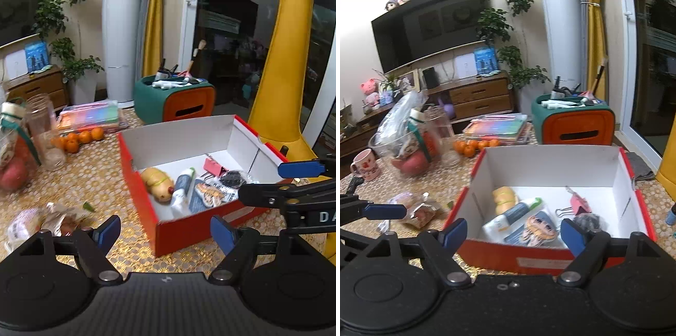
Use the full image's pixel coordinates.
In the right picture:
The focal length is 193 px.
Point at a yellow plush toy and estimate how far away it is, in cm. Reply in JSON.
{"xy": [504, 199], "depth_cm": 35.6}
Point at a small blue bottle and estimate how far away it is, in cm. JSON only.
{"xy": [675, 212], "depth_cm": 26.8}
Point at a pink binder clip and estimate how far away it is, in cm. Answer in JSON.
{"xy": [579, 205], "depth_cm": 32.9}
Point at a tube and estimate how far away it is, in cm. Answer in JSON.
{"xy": [514, 214], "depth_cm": 30.5}
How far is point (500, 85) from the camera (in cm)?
148.2
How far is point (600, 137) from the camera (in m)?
0.43
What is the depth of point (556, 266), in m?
0.24
